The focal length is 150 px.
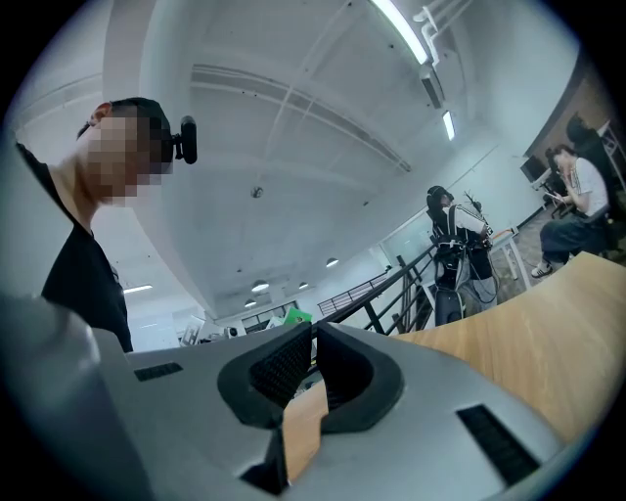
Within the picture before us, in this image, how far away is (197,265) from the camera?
3877 millimetres

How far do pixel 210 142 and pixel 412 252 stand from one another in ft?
24.293

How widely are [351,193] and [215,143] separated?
3685 mm

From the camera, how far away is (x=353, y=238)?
6.324 m

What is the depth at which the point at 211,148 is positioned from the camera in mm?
1696

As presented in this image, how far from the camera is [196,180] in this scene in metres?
1.972

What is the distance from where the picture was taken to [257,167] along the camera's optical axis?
93.53 inches

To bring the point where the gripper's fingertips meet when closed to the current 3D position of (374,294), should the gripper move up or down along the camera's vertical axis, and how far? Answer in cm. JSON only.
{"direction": "down", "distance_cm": 35.0}

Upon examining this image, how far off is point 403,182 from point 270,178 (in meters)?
4.529

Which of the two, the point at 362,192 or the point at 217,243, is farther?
the point at 362,192

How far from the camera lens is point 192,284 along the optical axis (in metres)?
2.108

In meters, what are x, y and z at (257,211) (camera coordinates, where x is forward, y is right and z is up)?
(3.330, -1.343, 0.900)

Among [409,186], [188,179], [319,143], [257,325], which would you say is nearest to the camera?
[188,179]

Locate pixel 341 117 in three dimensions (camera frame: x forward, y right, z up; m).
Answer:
(2.003, 0.474, 2.253)

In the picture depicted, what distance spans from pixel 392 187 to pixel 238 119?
5.181 meters

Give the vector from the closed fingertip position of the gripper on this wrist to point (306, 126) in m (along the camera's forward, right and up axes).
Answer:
(1.917, -0.116, 2.088)

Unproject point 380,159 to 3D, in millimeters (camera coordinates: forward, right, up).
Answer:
(3391, 1792, 2430)

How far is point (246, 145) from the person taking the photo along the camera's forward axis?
1.927 meters

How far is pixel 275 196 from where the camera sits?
315.7cm

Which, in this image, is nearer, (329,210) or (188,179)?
(188,179)

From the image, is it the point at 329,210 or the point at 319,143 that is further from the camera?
the point at 329,210

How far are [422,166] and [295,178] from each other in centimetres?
424.9

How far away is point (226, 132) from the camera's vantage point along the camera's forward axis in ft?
5.273

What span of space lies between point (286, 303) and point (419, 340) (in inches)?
286.17

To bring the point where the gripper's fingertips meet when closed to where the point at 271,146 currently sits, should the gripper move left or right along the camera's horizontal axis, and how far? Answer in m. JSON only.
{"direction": "left", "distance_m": 0.704}

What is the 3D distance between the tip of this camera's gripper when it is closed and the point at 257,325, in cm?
797.1

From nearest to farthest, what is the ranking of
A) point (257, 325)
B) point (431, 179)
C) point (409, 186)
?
1. point (431, 179)
2. point (409, 186)
3. point (257, 325)
